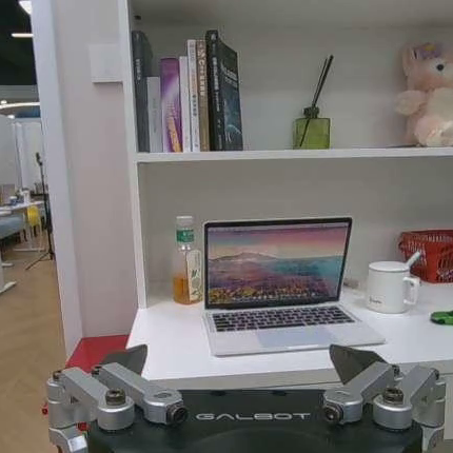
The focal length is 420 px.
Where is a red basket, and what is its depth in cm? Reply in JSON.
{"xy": [445, 262], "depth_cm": 105.9}
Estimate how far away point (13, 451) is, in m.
1.632
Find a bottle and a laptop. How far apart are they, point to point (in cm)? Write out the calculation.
Bottle: at (188, 262), depth ≈ 93.6 cm
Laptop: at (274, 273), depth ≈ 86.0 cm
Gap across the image ≈ 18.5 cm
Depth gap = 93.6 − 86.0 = 7.6 cm
Total distance = √(gap across the image² + depth gap²) = √(18.5² + 7.6²) = 20.0 cm
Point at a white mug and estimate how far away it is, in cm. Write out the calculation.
Position in the image: (391, 287)
Opposite edges: (393, 261), (393, 313)
Size in pixels = 313 − 261 = 52 px
Real size ≈ 10.8 cm
Distance from the camera = focal length × real size ÷ size in pixels = 420 × 10.8 ÷ 52 = 87.2 cm
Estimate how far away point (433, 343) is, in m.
0.719
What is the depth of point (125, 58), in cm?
83.0
